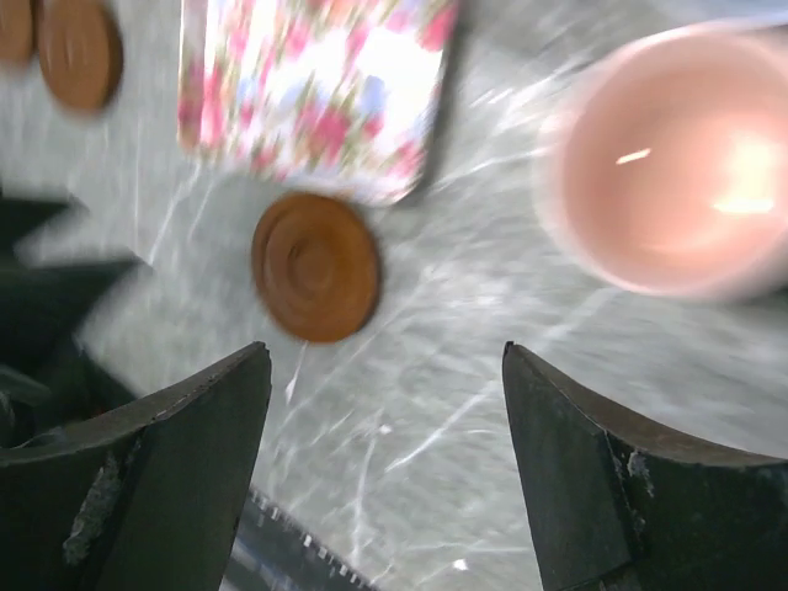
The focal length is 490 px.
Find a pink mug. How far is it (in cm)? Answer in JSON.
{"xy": [666, 196], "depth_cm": 23.3}
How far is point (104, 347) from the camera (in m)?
0.505
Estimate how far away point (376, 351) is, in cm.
33.8
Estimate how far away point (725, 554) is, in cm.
5.0
